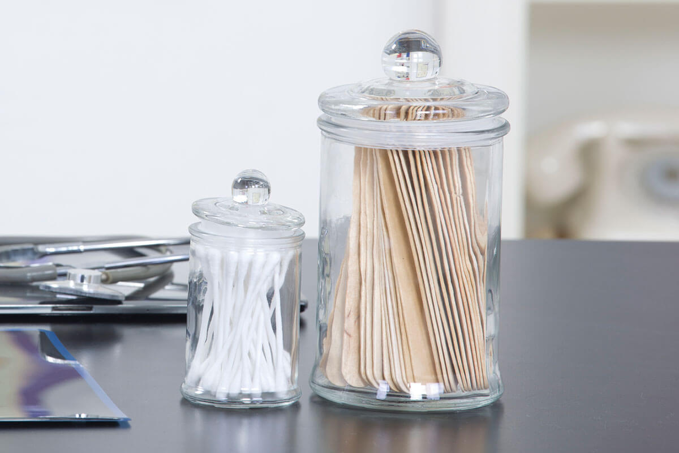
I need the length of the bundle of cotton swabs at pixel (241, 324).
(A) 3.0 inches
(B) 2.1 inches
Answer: (A)
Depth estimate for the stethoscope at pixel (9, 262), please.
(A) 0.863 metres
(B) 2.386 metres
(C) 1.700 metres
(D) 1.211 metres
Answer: (D)
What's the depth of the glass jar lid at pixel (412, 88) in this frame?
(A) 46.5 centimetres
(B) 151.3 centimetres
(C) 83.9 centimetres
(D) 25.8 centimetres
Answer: (C)
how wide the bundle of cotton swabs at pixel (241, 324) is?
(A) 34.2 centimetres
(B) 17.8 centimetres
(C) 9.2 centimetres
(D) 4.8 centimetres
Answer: (D)
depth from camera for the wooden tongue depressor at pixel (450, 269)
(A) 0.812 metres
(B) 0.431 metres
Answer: (A)
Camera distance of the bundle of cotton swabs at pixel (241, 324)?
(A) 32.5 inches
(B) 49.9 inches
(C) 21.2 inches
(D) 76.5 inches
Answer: (A)
